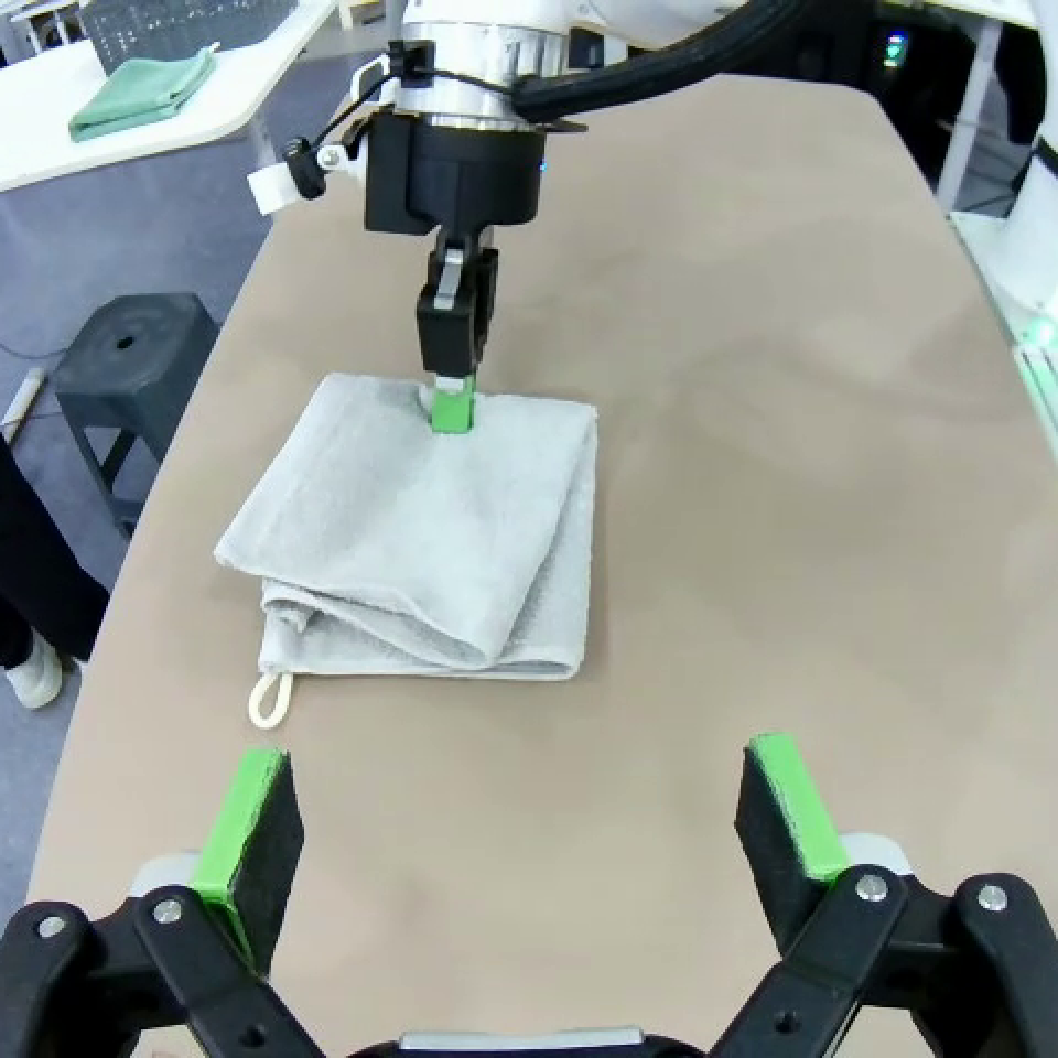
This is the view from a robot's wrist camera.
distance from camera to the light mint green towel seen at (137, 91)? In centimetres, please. That's 84.0 centimetres.
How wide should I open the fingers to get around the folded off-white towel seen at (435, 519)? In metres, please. About 0.196 metres across.
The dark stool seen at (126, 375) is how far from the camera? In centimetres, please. 125.5 centimetres.
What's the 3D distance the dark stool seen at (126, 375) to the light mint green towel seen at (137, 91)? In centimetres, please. The distance is about 54.2 centimetres.
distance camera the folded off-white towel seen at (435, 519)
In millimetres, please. Maybe 428 millimetres.
